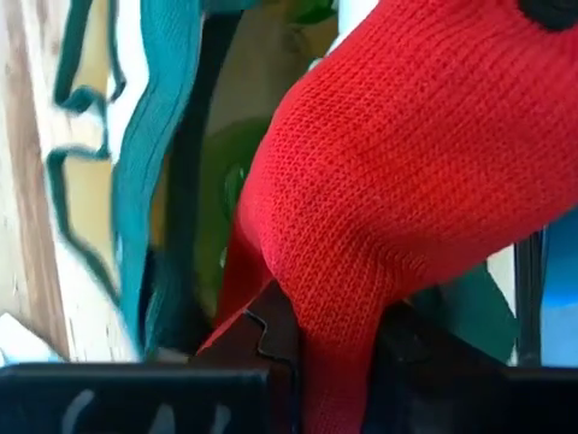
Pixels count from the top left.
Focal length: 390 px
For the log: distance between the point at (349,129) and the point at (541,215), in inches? I get 1.4 inches.
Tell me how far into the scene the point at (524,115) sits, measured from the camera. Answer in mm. Somewhere near 62 millimetres.
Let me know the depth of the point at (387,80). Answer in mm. 68 millimetres or so.
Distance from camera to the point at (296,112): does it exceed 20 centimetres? No
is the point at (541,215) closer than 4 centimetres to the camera No
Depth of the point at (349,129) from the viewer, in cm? 7.0 centimetres or so.
